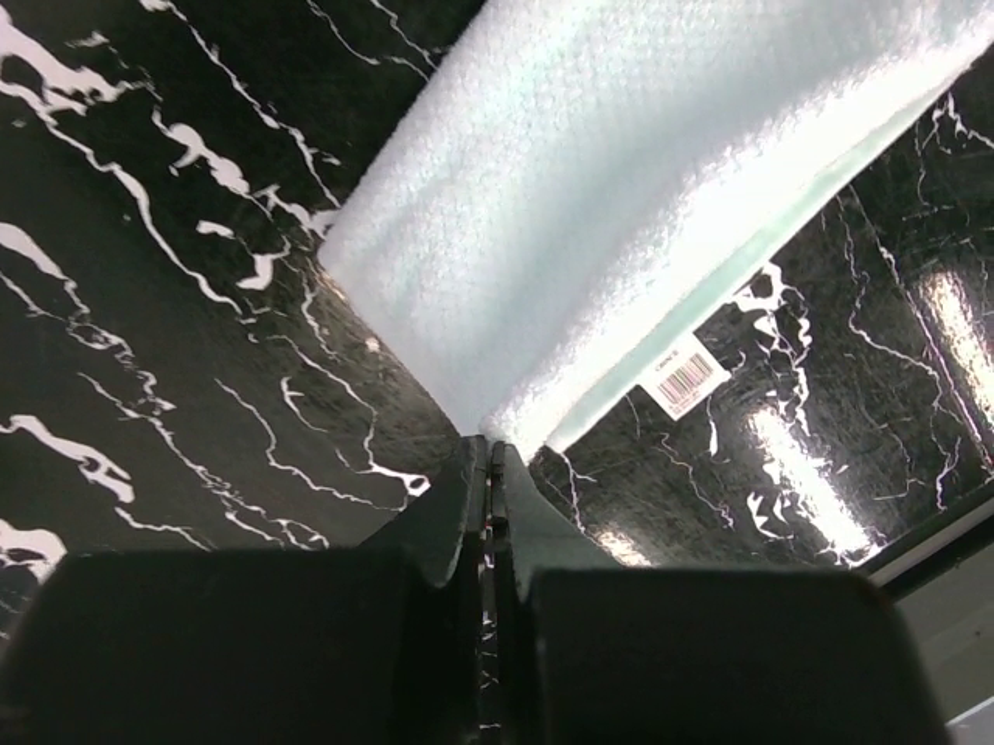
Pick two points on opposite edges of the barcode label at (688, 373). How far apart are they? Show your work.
Physical size ≈ 3.0 cm
Endpoints: (657, 401), (711, 354)
Apparent size = √((711 − 657)² + (401 − 354)²) = 72 px
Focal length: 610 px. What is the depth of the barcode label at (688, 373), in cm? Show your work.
Depth = focal length × physical size / apparent size = 610 × 3.0 / 72 = 25.4 cm
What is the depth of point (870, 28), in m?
0.142
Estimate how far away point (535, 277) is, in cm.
17.7
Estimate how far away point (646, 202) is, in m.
0.159
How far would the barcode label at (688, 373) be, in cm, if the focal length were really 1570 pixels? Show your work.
Depth = focal length × physical size / apparent size = 1570 × 3.0 / 72 = 65.4 cm
